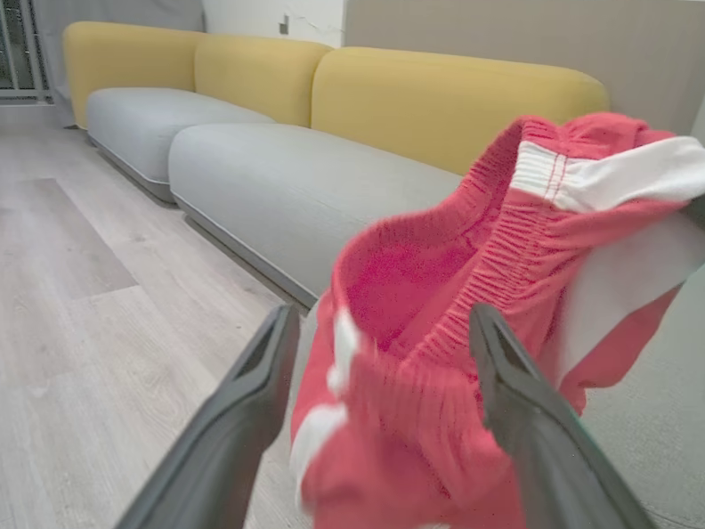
How far does the surface at (636, 47) lie from the point of view of this shot? A rough figure will do.
Answer:
1.2 m
For this image, is the camera closer to the surface at (222, 181) or not, when compared with the surface at (175, 398)?
Answer:
no
How much deeper does the surface at (34, 60) sit in the image than the surface at (417, 175)? A rough figure will do.
Answer:
2.0 m
Guess how far the surface at (219, 10) is from the lens. A rough figure will do.
Answer:
3.1 m
